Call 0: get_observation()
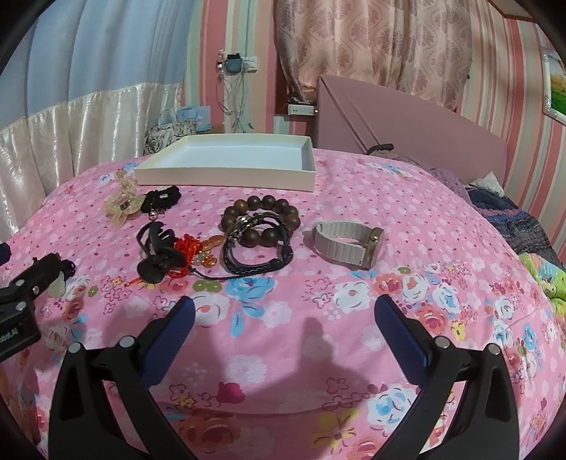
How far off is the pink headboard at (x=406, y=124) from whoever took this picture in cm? 106.2 centimeters
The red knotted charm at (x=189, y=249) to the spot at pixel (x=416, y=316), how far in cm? 21.2 centimeters
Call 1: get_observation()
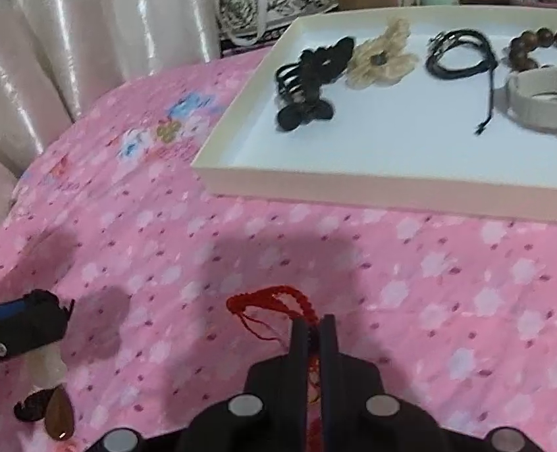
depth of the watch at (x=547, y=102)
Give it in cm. 21.5 centimeters
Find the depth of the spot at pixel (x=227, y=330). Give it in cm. 23.6 centimeters
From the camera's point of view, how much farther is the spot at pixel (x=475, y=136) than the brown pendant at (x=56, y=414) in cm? 3.5 centimeters
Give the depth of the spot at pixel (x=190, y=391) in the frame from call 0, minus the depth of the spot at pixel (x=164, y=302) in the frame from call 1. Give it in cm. -16.4 centimeters
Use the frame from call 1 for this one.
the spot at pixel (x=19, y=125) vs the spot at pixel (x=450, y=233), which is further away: The spot at pixel (x=19, y=125)
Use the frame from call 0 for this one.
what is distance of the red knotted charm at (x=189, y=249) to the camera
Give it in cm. 18.7 centimeters
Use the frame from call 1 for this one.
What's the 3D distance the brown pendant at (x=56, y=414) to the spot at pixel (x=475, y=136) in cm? 35.2 centimeters
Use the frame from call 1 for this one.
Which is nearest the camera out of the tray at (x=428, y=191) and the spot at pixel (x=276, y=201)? The tray at (x=428, y=191)
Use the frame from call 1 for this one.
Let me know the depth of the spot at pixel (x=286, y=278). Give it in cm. 24.5 centimeters
